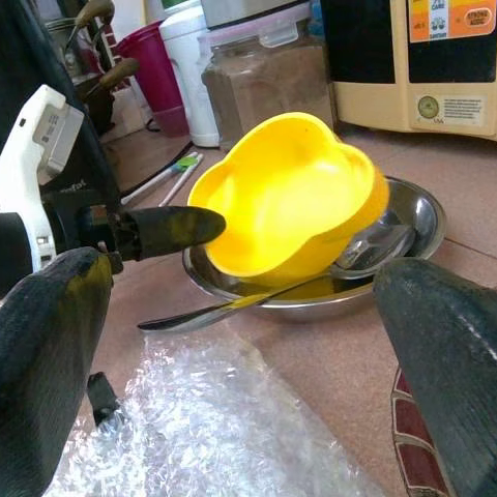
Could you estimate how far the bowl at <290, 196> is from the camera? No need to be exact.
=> Looks like 27 centimeters.
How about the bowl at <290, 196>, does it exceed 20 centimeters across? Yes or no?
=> No
